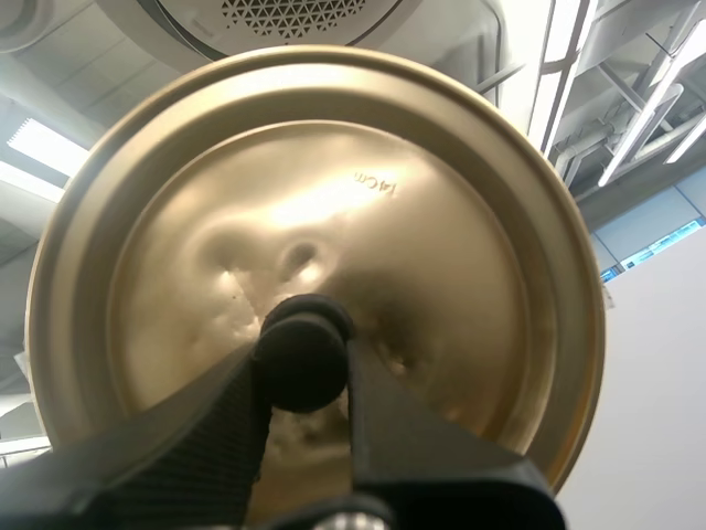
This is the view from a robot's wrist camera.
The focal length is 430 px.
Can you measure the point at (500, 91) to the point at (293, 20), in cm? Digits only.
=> 78
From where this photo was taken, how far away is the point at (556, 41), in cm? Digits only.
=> 101
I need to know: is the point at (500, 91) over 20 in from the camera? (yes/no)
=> yes
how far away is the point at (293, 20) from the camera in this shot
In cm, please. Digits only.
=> 58
